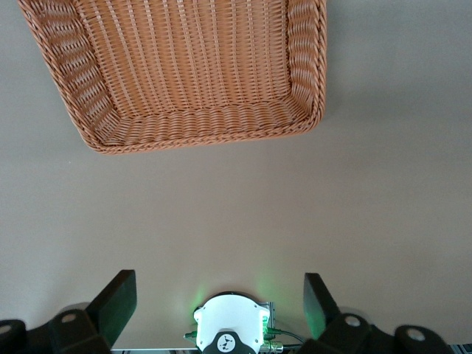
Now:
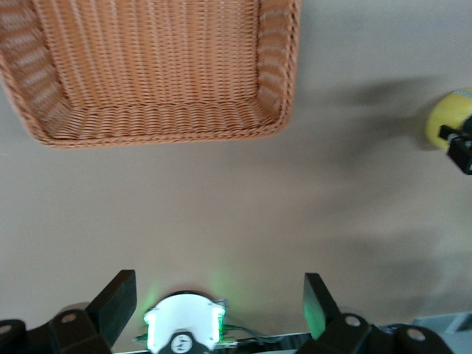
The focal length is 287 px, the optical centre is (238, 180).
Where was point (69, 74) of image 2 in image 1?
[117, 88]
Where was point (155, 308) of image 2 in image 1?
[203, 307]
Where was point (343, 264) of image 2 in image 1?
[399, 270]
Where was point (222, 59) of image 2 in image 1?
[253, 60]
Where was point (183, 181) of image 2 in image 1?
[222, 182]
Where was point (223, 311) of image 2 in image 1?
[268, 314]
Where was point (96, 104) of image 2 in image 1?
[141, 112]
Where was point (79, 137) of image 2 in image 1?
[125, 143]
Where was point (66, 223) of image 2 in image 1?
[120, 223]
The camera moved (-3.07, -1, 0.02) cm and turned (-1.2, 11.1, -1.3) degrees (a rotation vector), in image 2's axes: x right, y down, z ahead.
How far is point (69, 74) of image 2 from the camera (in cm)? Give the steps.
Match in image 1: (117, 88)
Lens distortion: small
With the camera's turn undone = (117, 88) rotated by (1.2, -11.1, 1.3) degrees = (46, 67)
Disparity in x = 46 - 69 = -23 px
Pixels from centre = 46 - 238 = -192 px
Depth = (focal length * move right - pixels from centre * move ahead) / disparity = (287 * (-3.07) - (-192) * 0.02) / (-23) = (-881.09 - (-3.84)) / (-23) = -877.25 / (-23) = 38.1 cm
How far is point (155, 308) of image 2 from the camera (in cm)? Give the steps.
Match in image 1: (203, 307)
Lens distortion: small
With the camera's turn undone = (203, 307) rotated by (1.2, -11.1, 1.3) degrees = (142, 304)
Disparity in x = 142 - 155 = -13 px
Pixels from centre = 142 - 238 = -96 px
Depth = (focal length * move right - pixels from centre * move ahead) / disparity = (287 * (-3.07) - (-96) * 0.02) / (-13) = (-881.09 - (-1.92)) / (-13) = -879.17 / (-13) = 67.6 cm
